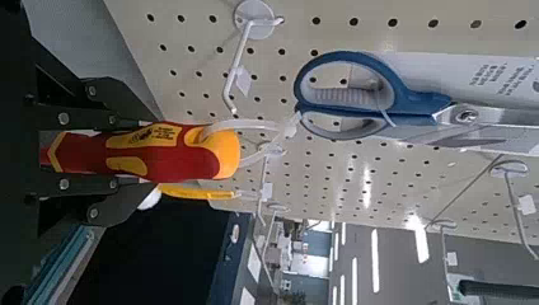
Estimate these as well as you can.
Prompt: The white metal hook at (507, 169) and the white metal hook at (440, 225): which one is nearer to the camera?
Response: the white metal hook at (507, 169)

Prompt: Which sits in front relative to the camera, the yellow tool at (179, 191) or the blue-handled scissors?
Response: the blue-handled scissors

